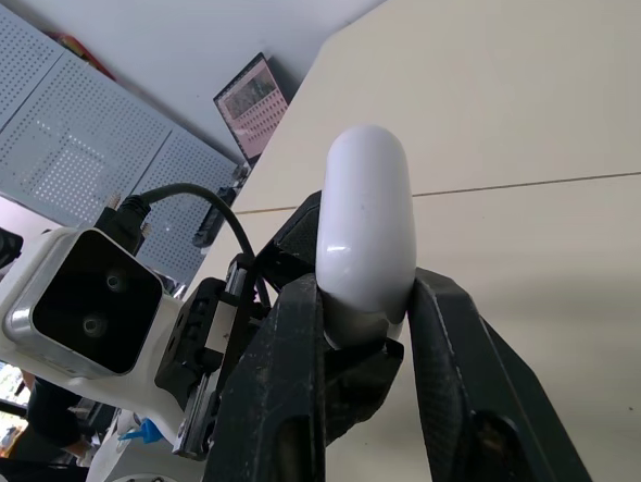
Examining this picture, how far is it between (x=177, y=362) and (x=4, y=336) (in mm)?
50

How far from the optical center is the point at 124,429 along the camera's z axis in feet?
0.60

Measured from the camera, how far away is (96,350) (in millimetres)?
137

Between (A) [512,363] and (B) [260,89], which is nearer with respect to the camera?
(A) [512,363]

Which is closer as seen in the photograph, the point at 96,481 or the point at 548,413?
the point at 548,413

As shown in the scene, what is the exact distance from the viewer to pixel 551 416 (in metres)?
0.06

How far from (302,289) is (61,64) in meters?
1.52

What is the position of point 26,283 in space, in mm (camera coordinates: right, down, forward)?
(-90, 13, 129)

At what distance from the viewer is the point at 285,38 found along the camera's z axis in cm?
92.5

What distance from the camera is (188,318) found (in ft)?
0.51

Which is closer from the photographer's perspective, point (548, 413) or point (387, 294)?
point (548, 413)

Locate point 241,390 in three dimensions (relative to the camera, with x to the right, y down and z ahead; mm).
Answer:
(-12, 22, 63)

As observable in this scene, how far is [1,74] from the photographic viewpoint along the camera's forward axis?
120.1 cm

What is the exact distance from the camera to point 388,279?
84 millimetres

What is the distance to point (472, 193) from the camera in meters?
0.30

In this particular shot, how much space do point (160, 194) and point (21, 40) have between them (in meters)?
1.42

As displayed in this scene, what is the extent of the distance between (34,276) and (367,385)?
105mm

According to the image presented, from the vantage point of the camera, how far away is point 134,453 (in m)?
0.19

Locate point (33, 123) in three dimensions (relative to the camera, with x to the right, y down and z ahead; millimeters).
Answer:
(-840, -343, 1239)

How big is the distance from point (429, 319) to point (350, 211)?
0.089 feet

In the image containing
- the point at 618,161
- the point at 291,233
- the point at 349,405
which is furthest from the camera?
the point at 618,161

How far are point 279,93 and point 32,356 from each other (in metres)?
0.90

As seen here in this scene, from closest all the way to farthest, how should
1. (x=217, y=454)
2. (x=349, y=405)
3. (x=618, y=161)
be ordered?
1. (x=217, y=454)
2. (x=349, y=405)
3. (x=618, y=161)
